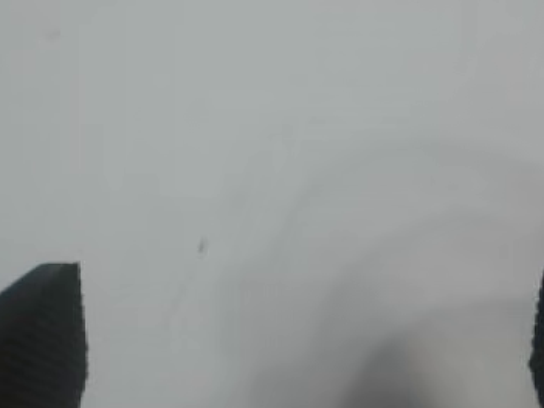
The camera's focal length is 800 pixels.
The point at (135, 366) sits 18.3 centimeters from the camera.
The point at (222, 256) lies at roughly 19.7 centimeters from the camera.
When the point at (161, 349) and the point at (110, 135) are compared by distance to the camera, the closer is the point at (161, 349).
From the lens, the point at (194, 196) is about 21.2 centimeters away.
The actual distance between the point at (33, 224) and the point at (301, 357) is close to 8.5 centimeters.
The scene depth at the point at (33, 224) is 21.7 centimeters.
The point at (301, 357) has a depth from the camera of 17.6 centimeters.
